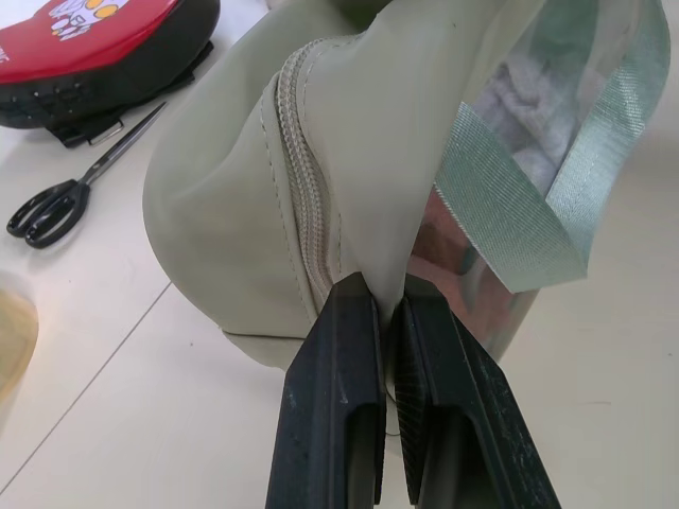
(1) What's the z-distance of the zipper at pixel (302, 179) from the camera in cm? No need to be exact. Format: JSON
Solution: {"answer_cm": 10}
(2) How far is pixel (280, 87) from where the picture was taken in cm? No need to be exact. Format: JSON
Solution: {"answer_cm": 10}
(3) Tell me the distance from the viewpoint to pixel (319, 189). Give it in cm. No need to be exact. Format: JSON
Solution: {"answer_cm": 10}
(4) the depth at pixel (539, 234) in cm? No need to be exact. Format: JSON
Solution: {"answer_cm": 11}
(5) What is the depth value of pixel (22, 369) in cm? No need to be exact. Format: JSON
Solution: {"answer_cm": 27}
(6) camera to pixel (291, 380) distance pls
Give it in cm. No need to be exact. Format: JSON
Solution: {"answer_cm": 7}
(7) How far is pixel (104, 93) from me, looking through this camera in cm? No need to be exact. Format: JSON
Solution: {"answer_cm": 35}
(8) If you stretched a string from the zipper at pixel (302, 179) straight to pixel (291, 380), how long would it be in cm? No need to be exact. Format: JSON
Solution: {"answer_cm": 5}
